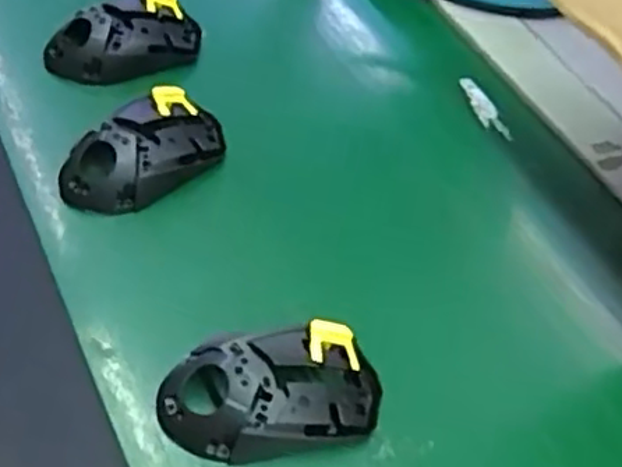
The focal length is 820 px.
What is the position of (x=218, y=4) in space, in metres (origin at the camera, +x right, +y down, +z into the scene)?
(-0.150, -0.366, 1.300)

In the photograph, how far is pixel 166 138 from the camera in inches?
20.57

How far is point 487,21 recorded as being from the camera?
27.65 inches

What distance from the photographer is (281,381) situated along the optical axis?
428mm

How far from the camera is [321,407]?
0.43 meters

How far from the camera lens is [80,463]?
15.65 inches

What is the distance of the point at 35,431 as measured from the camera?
1.310 feet

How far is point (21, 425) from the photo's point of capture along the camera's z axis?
39.8 cm

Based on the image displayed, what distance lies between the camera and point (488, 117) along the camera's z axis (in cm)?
63.4

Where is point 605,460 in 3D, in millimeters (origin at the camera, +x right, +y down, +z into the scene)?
(156, 123, 483)

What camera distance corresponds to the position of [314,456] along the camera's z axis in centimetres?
44.3

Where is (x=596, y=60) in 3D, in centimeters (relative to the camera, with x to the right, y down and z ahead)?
(20.9, -13.1, 66.4)
